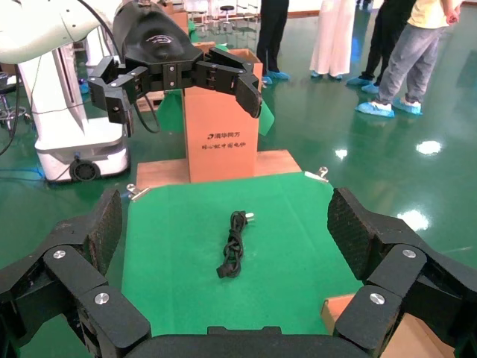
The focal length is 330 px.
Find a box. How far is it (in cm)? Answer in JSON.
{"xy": [220, 127], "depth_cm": 170.9}
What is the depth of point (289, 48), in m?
4.744
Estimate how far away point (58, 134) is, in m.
2.022
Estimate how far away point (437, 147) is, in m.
2.343
